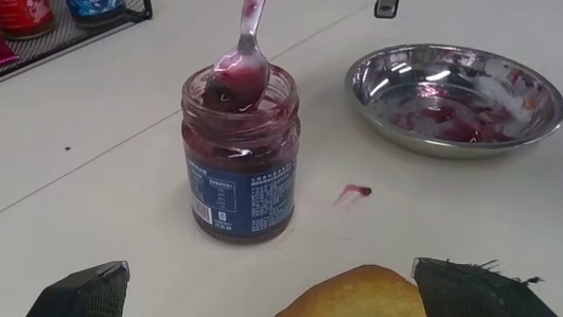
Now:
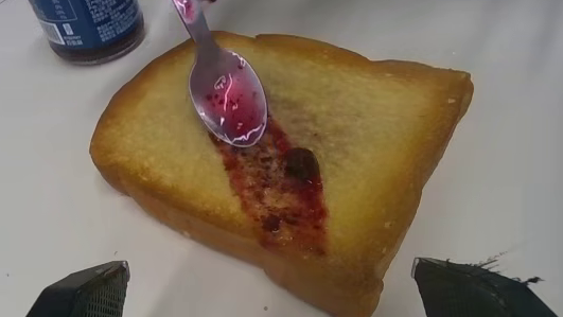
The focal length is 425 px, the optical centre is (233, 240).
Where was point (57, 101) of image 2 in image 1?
[192, 283]
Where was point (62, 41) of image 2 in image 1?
[210, 221]
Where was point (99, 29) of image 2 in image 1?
[253, 221]
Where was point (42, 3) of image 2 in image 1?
[206, 190]
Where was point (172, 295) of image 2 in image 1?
out of view
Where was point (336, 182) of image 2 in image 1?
out of view
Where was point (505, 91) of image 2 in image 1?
out of view
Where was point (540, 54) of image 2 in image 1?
out of view
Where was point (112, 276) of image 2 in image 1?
on the gripper
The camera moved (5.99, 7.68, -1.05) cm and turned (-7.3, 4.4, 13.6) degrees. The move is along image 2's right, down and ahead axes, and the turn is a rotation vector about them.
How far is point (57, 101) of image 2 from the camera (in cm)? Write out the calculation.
In image 1: (192, 283)
Lens distortion: small
With the camera's turn undone = (192, 283) rotated by (7.3, -4.4, -13.6) degrees = (164, 242)
Parallax in y = 242 - 101 = 141 px
Pixels from centre = 242 - 240 = 2 px
Depth = (focal length × move down - pixels from centre × move ahead) / parallax = (425 × 7.68 - 2 × (-1.05)) / 141 = (3264 - (-2.1)) / 141 = 3266.1 / 141 = 23.2 cm
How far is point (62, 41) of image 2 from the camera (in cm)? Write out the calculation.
In image 1: (210, 221)
Lens distortion: small
With the camera's turn undone = (210, 221) rotated by (7.3, -4.4, -13.6) degrees = (166, 176)
Parallax in y = 176 - 41 = 135 px
Pixels from centre = 176 - 240 = -64 px
Depth = (focal length × move down - pixels from centre × move ahead) / parallax = (425 × 7.68 - (-64) × (-1.05)) / 135 = (3264 - 67.2) / 135 = 3196.8 / 135 = 23.7 cm
